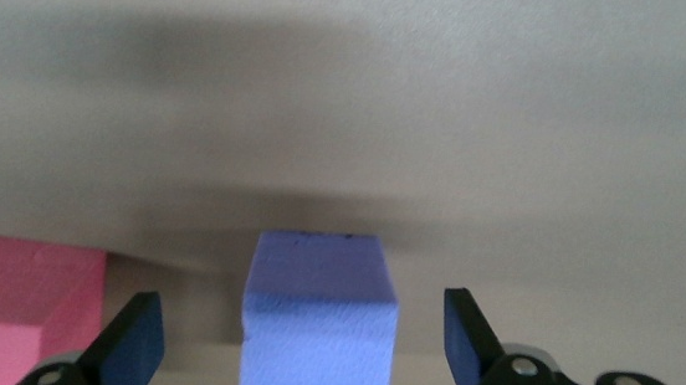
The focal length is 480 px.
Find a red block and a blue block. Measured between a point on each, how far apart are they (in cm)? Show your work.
Red block: at (19, 302), depth ~ 19.0 cm
Blue block: at (321, 312), depth ~ 17.3 cm
Difference across the image ~ 12.1 cm
Depth difference = 19.0 - 17.3 = 1.7 cm
Straight-line distance = sqrt(difference across the image**2 + depth difference**2) = sqrt(12.1**2 + 1.7**2) = 12.2 cm
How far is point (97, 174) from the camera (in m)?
0.225
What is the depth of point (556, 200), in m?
0.235
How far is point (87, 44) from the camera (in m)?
0.212
